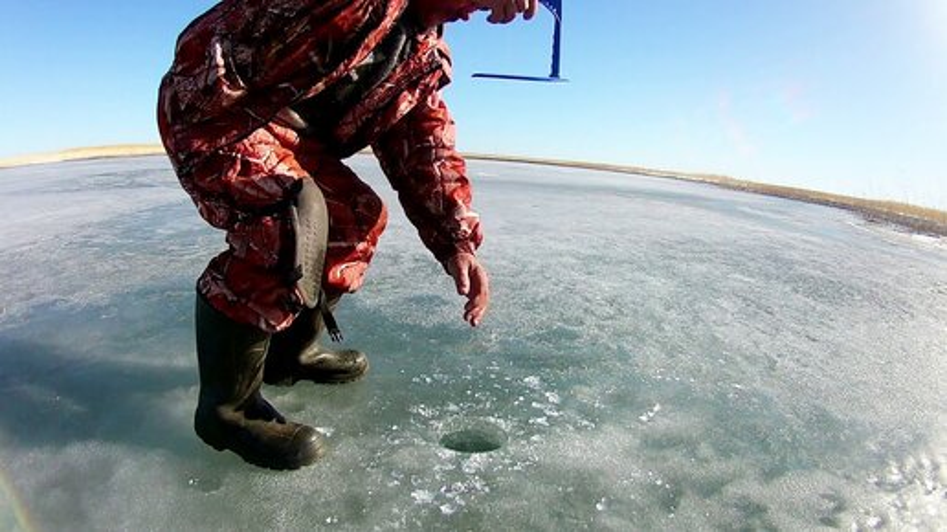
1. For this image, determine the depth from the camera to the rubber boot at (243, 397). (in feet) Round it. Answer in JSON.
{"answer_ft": 6}
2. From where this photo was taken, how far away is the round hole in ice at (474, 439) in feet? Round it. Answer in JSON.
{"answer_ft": 7}
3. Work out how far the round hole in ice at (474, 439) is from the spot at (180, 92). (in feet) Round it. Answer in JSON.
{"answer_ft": 3}
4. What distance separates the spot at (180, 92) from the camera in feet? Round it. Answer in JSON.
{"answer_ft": 6}
